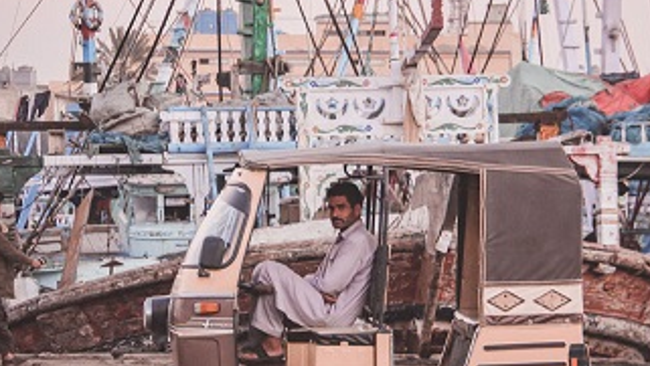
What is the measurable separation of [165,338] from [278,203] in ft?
47.2

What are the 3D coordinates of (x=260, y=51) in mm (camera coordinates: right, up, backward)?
(-1132, 2301, -26433)

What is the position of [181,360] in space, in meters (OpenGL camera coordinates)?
(-0.74, -0.91, -7.74)

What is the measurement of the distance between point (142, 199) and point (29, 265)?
16103 mm

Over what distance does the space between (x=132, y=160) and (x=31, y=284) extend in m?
2.34

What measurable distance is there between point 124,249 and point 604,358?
35.6 ft

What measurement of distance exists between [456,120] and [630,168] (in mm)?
5799

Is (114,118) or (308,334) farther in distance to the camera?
(114,118)

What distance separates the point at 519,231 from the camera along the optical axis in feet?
26.5

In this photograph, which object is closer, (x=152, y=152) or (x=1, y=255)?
(x=1, y=255)

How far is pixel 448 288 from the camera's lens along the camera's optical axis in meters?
15.4

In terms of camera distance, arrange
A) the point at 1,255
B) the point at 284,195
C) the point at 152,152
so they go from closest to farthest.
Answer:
the point at 1,255, the point at 152,152, the point at 284,195

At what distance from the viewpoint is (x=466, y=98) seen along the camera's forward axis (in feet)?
68.7

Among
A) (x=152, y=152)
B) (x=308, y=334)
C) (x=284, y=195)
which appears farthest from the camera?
(x=284, y=195)

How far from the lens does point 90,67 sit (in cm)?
2966

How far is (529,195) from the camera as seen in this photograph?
815 cm

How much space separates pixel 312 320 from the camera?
26.1 ft

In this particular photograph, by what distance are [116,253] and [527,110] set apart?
8.00m

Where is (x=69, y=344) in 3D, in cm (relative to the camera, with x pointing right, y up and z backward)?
(-278, -177, -1654)

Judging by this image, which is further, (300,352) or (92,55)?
(92,55)

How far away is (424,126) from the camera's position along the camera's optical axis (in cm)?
2067

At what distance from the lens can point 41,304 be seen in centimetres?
1651

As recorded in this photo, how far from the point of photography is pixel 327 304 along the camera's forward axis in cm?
807
